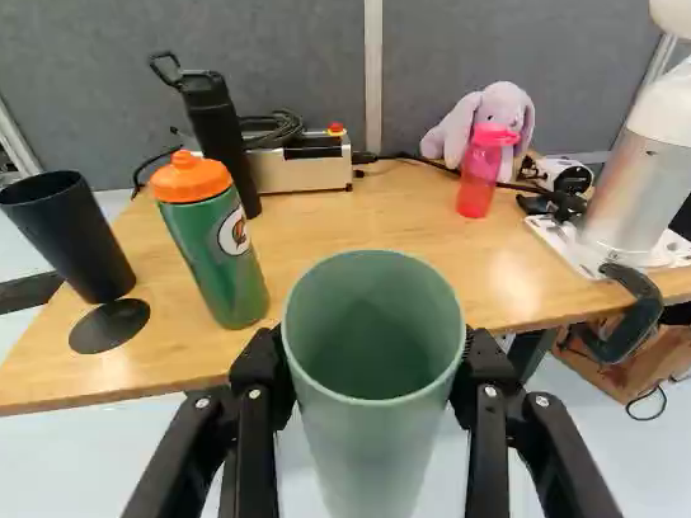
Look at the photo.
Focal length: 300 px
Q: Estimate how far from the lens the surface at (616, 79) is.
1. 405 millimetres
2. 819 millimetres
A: 2.
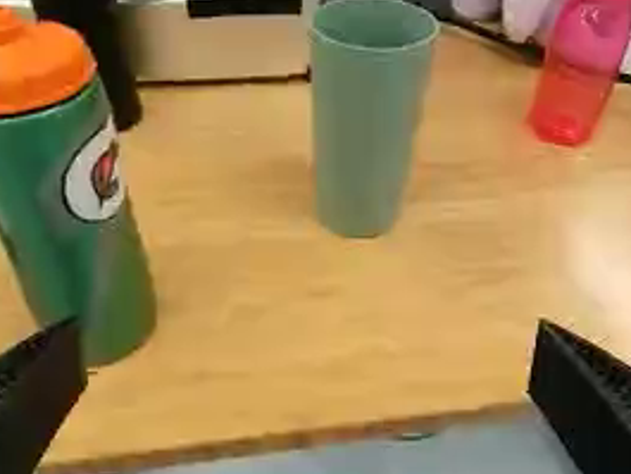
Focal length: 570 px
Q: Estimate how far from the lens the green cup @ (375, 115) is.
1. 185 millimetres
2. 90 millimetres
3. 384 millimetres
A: 3.
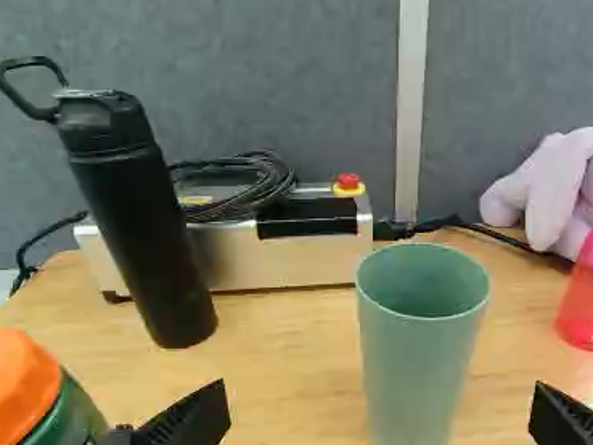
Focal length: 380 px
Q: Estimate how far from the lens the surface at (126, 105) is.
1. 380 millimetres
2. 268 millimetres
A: 1.
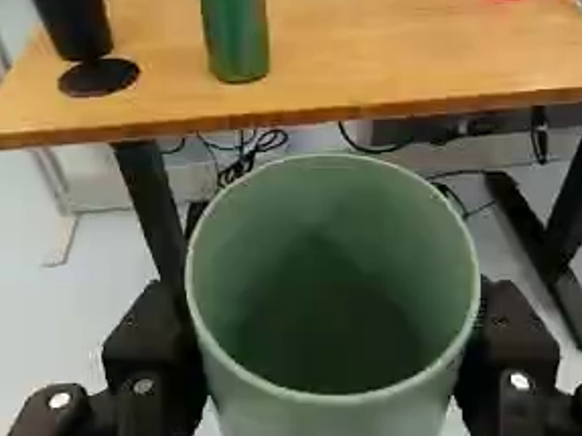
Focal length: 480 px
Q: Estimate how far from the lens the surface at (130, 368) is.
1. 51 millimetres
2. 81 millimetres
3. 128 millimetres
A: 3.
